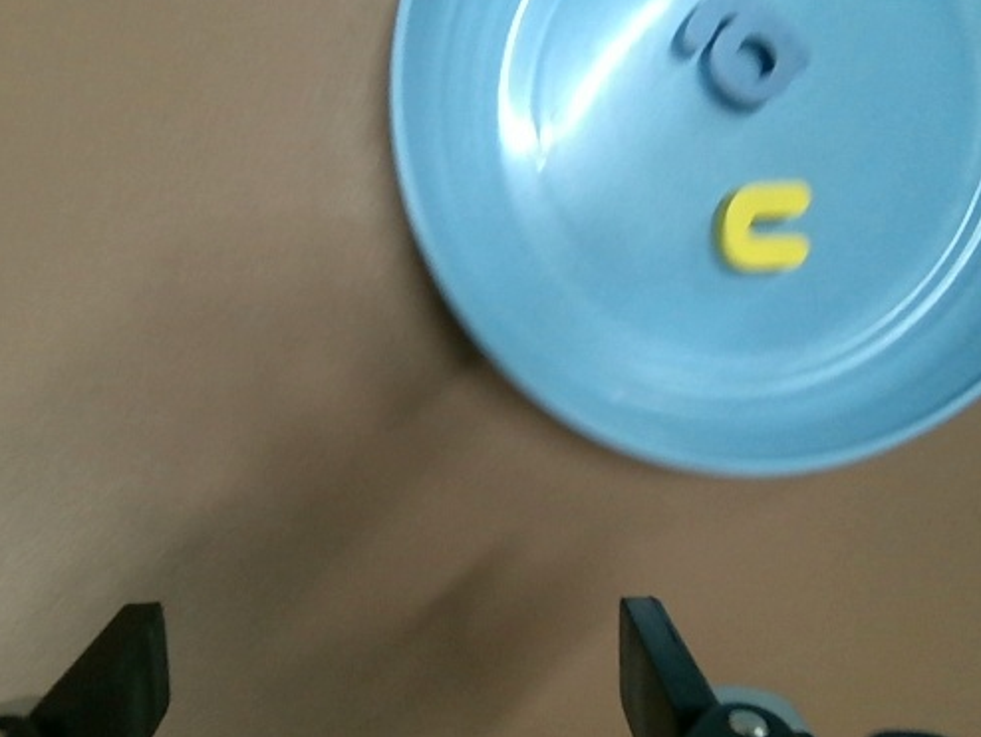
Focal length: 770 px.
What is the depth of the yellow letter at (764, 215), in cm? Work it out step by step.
Physical span ≈ 2.5 cm
Edge pixels: (764, 181), (764, 273)
Span in pixels = 273 - 181 = 92 px
Distance from the camera = focal length × physical span / span in pixels = 770 × 2.5 / 92 = 20.9 cm
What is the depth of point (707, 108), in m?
0.214
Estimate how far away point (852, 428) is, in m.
0.213
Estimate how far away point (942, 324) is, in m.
0.217
